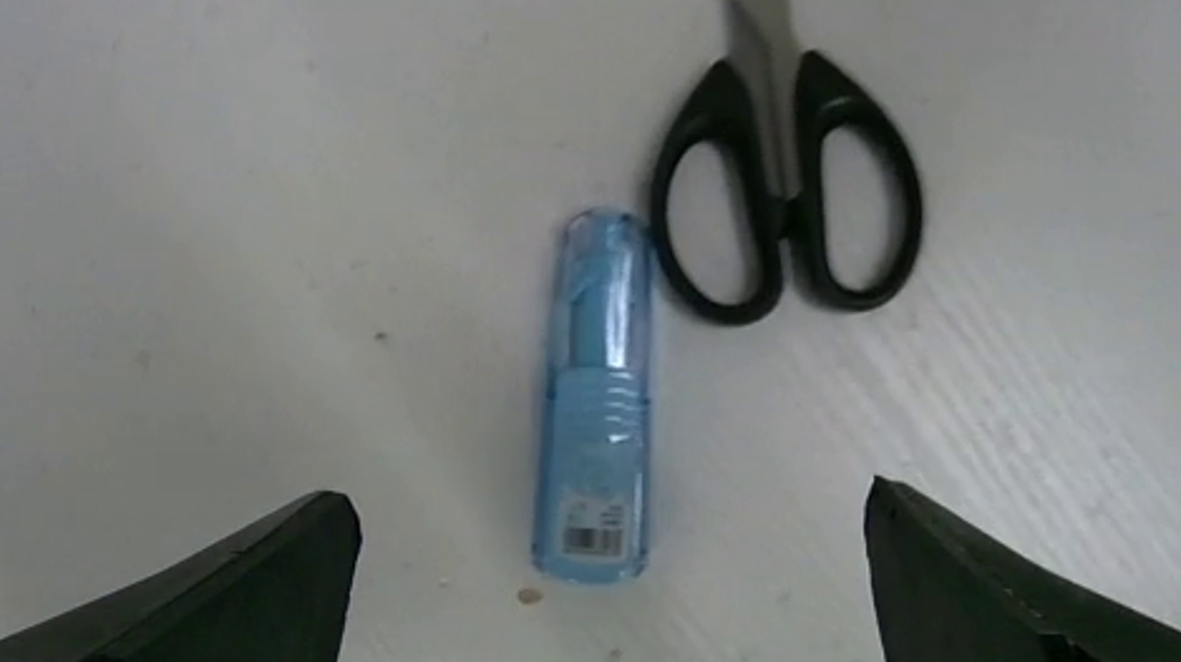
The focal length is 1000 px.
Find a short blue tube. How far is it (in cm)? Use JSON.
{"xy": [600, 401], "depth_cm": 22.2}
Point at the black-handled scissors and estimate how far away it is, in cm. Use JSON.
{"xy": [784, 187], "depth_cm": 23.1}
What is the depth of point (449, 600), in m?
0.234
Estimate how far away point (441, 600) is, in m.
0.233
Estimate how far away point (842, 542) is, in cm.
23.7
